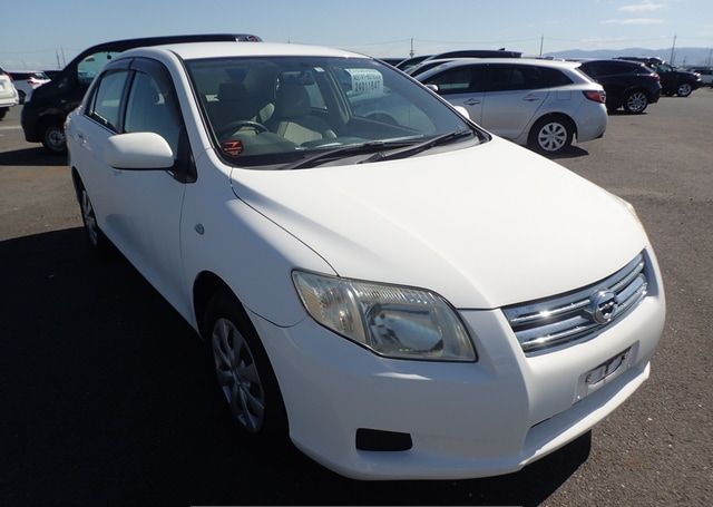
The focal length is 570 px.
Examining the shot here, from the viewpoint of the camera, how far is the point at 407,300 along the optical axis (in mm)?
1834

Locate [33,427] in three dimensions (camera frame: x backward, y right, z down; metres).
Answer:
(-2.62, -1.49, 0.80)

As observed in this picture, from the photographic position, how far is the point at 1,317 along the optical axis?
3.71m

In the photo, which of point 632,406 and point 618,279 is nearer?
point 618,279

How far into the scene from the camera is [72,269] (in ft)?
14.9

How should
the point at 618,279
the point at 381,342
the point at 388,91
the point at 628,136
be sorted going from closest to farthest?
the point at 381,342
the point at 618,279
the point at 388,91
the point at 628,136

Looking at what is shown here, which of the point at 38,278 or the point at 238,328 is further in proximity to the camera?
the point at 38,278

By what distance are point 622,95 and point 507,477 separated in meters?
17.5

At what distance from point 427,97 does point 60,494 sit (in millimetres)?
2855

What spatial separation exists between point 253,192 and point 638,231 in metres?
1.67

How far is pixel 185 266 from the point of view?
8.58ft

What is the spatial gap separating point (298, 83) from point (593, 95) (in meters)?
7.33

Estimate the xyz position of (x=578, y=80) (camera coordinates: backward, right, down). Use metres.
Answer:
(-9.25, 3.63, -2.82)

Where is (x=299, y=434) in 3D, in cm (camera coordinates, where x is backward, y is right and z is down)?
(-199, -20, 63)

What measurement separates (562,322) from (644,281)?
2.14ft

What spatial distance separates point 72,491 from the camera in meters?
2.24

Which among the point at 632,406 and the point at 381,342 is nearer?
the point at 381,342

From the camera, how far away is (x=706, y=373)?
300 centimetres

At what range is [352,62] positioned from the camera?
3658 millimetres

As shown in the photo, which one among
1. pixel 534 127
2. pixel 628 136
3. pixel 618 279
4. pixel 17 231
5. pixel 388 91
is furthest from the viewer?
pixel 628 136

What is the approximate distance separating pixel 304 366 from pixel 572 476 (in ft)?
4.13

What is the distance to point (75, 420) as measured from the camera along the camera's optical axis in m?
2.65

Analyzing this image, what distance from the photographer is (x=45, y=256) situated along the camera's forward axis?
485 cm
